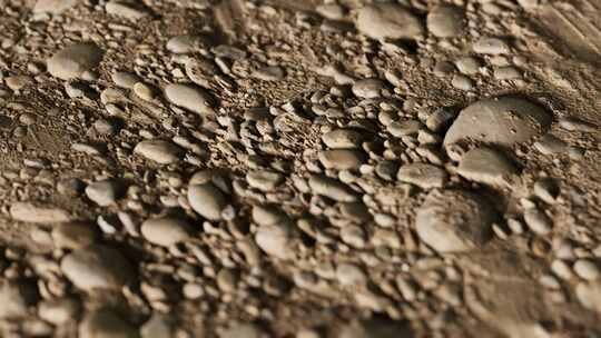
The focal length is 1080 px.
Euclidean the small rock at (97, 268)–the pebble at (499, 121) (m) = 0.336
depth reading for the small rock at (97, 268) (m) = 0.773
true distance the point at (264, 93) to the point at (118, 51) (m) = 0.144
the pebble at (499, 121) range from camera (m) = 0.865
